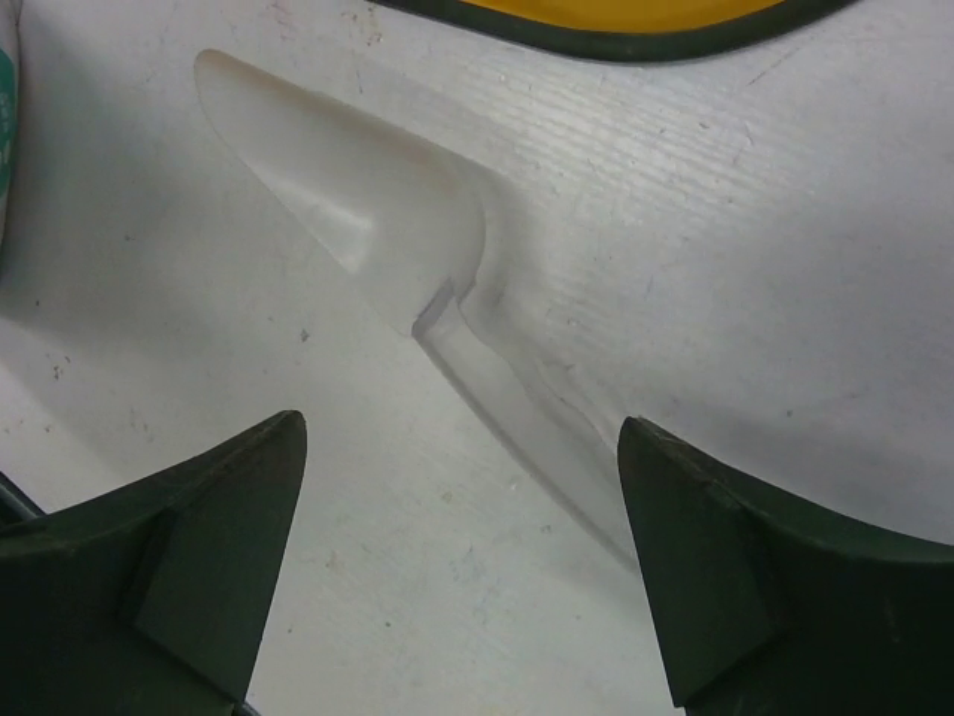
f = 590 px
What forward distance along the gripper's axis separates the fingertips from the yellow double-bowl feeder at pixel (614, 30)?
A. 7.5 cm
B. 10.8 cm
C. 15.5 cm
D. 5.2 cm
B

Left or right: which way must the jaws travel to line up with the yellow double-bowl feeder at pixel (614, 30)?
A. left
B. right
B

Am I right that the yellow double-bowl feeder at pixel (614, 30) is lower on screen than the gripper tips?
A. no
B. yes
A

